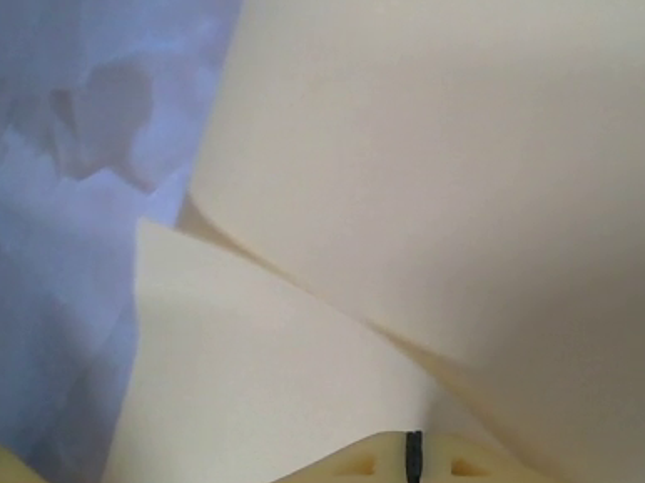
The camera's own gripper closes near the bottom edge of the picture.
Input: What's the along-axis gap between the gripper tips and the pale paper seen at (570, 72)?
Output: 1.7cm
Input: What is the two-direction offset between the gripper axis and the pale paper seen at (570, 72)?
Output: Right by 2.0cm, then up by 5.2cm
